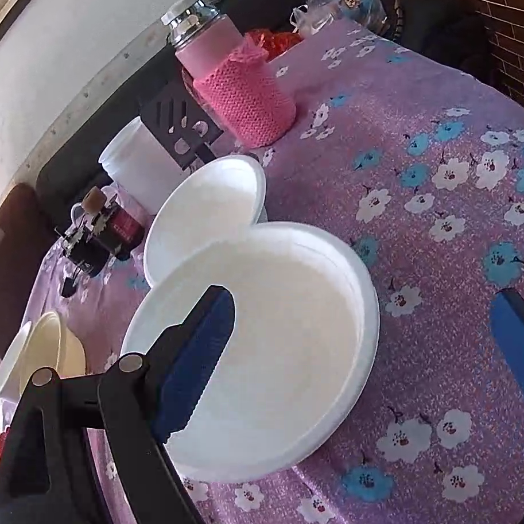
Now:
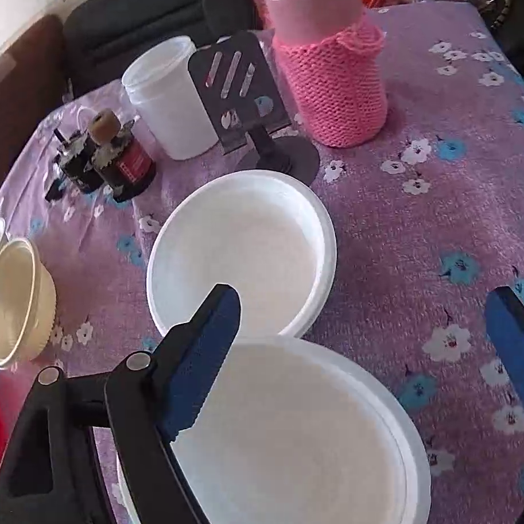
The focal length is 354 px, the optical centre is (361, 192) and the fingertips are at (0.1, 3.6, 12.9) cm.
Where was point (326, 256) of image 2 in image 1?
[261, 180]
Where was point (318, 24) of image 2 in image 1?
[214, 55]
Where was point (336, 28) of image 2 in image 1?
[227, 53]
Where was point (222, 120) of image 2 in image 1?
[176, 148]
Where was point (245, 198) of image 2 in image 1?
[204, 187]
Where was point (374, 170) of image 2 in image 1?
[295, 141]
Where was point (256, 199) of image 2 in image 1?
[211, 183]
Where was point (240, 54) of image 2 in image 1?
[174, 99]
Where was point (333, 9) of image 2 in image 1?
[220, 42]
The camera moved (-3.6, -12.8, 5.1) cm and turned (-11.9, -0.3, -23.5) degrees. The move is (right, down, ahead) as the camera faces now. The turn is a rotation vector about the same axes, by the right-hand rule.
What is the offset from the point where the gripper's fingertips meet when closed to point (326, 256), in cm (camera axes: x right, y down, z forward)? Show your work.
In image 1: (261, 180)
Lens distortion: small
Without the rotation = (261, 180) rotated by (11.9, 0.3, 23.5) degrees = (288, 66)
Disparity in y = 66 - 256 = -190 px
Pixels from centre = 66 - 192 = -126 px
Depth = (focal length · move down - pixels from centre · move ahead) / disparity = (354 · (-12.8) - (-126) · 5.1) / (-190) = (-4531.2 - (-642.6)) / (-190) = -3888.6 / (-190) = 20.5 cm
Right of the camera = (x - centre x) · depth / focal length = (326 - 361) · 20.5 / 354 = -2.0 cm
Down from the camera = (y - centre y) · depth / focal length = (256 - 192) · 20.5 / 354 = 3.7 cm
From the fingertips = (right, down, depth) - fingertips = (-2.0, 3.7, 20.5) - (0.1, 3.6, 12.9) = (-2.1, 0.1, 7.6) cm
Between the fingers? no
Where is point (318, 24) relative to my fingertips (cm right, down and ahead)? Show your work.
In image 1: (214, 55)
Lens distortion: too large to triangulate
Depth ≈ 21.8 cm
Right of the camera ≈ -2.9 cm
Down from the camera ≈ -11.3 cm
From the fingertips = (right, down, depth) - fingertips = (-2.9, -11.3, 21.8) - (0.1, 3.6, 12.9) = (-3.0, -14.9, 8.9) cm
Between the fingers? no
